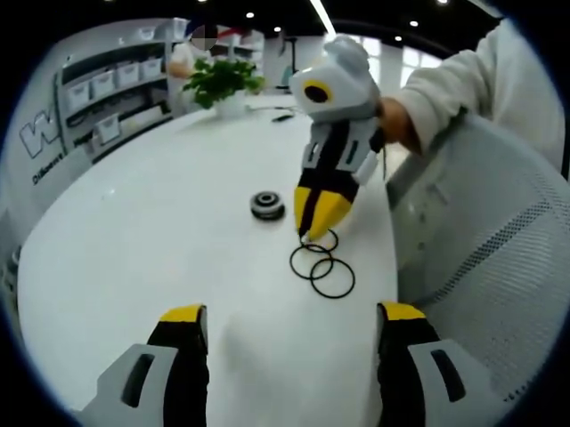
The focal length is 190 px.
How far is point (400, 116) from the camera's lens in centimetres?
16.7

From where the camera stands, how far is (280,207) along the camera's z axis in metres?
0.232

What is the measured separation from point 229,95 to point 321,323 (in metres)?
0.830

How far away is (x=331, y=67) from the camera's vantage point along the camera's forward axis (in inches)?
4.62

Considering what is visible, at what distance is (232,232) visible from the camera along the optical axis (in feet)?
0.713

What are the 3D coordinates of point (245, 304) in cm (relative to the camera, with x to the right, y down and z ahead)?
(-3.9, 7.6, 15.2)

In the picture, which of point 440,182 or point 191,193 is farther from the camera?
point 191,193

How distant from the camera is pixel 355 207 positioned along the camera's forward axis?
25.3 cm

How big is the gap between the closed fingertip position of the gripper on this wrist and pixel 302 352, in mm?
47

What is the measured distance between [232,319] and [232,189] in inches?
7.96

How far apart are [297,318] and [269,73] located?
556.7 cm

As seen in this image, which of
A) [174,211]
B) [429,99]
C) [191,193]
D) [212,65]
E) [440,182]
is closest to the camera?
[429,99]

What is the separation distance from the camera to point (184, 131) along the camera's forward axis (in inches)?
25.05

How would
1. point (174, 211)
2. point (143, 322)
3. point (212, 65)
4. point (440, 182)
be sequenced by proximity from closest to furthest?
point (143, 322) → point (440, 182) → point (174, 211) → point (212, 65)

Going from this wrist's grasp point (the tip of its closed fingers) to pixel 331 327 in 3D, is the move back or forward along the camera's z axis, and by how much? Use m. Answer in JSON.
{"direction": "forward", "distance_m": 0.021}

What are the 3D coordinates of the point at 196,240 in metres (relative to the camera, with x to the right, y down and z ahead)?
(-0.111, 0.027, 0.206)

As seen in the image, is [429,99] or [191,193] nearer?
[429,99]

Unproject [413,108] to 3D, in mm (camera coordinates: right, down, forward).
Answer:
(150, -132, 164)

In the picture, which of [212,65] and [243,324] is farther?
[212,65]

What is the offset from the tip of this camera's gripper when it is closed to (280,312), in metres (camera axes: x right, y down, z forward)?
(-0.012, 0.022, 0.032)

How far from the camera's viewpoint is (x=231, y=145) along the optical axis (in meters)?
0.441

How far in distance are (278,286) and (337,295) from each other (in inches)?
2.16

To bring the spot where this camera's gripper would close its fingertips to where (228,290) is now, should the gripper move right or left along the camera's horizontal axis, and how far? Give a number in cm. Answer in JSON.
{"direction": "left", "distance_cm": 6.0}

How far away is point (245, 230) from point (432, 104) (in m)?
0.294

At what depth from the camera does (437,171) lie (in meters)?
0.204

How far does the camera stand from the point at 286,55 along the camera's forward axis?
11.714 feet

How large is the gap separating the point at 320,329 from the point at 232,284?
0.090m
